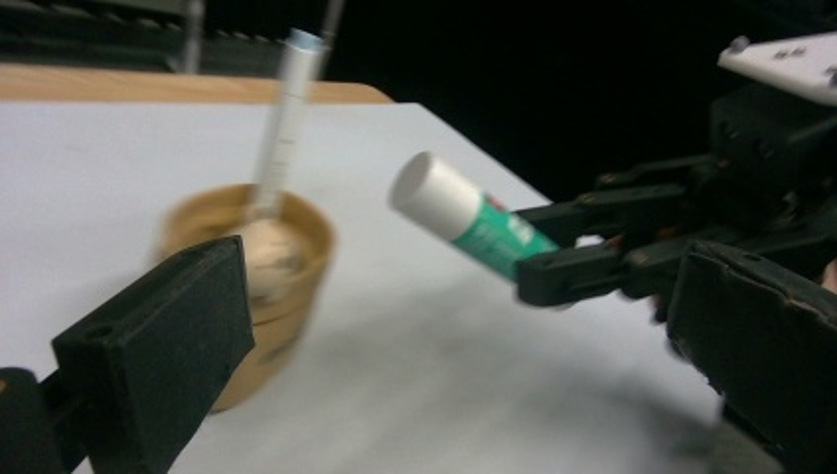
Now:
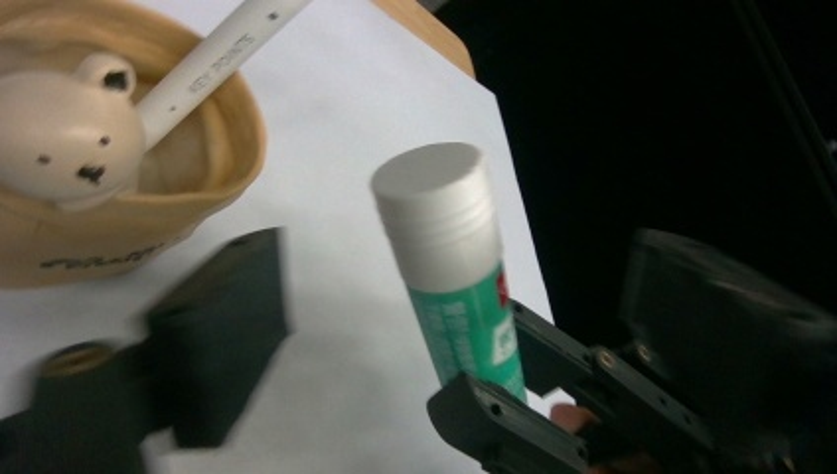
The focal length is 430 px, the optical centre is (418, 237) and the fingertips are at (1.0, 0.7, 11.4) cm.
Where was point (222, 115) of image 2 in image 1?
[287, 221]
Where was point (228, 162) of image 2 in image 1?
[309, 244]
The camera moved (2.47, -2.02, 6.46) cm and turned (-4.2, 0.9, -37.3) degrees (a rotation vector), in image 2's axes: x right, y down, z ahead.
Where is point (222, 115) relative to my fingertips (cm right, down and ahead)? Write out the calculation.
In image 1: (287, 221)
Lens distortion: small
Without the rotation = (287, 221) rotated by (4.2, -0.9, 37.3) degrees = (326, 112)
Disparity in x = 326 - 222 = 104 px
Pixels from centre = 326 - 418 = -92 px
Depth = (focal length · move right - pixels from centre · move ahead) / disparity = (430 · 2.47 - (-92) · 6.46) / 104 = (1062.1 - (-594.32)) / 104 = 1656.42 / 104 = 15.9 cm
Right of the camera = (x - centre x) · depth / focal length = (222 - 418) · 15.9 / 430 = -7.2 cm
Down from the camera = (y - centre y) · depth / focal length = (115 - 237) · 15.9 / 430 = -4.5 cm
Offset = (right, down, depth) - fingertips = (-7.2, -4.5, 15.9) - (1.0, 0.7, 11.4) = (-8.2, -5.2, 4.5) cm
Between the fingers? no
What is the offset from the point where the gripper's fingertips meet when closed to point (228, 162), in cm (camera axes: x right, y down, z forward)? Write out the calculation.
In image 1: (309, 244)
Lens distortion: small
Without the rotation = (309, 244) rotated by (4.2, -0.9, 37.3) degrees = (330, 144)
Disparity in x = 330 - 228 = 102 px
Pixels from centre = 330 - 418 = -88 px
Depth = (focal length · move right - pixels from centre · move ahead) / disparity = (430 · 2.47 - (-88) · 6.46) / 102 = (1062.1 - (-568.48)) / 102 = 1630.58 / 102 = 16.0 cm
Right of the camera = (x - centre x) · depth / focal length = (228 - 418) · 16.0 / 430 = -7.1 cm
Down from the camera = (y - centre y) · depth / focal length = (162 - 237) · 16.0 / 430 = -2.8 cm
Offset = (right, down, depth) - fingertips = (-7.1, -2.8, 16.0) - (1.0, 0.7, 11.4) = (-8.1, -3.5, 4.6) cm
Between the fingers? no
